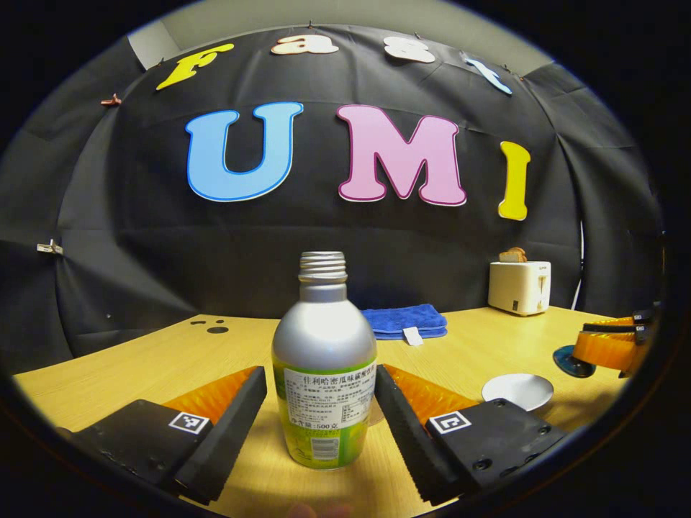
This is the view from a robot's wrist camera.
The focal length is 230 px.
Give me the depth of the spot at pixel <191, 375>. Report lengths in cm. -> It's about 24.1 cm away.
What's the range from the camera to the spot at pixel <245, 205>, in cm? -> Roughly 47.9 cm.
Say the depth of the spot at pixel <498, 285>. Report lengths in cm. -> Close to 62.5 cm.
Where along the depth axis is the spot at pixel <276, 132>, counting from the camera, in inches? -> 17.6 in or so.
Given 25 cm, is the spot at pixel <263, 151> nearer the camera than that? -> No.
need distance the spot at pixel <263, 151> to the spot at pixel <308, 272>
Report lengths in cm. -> About 46.9 cm apart.
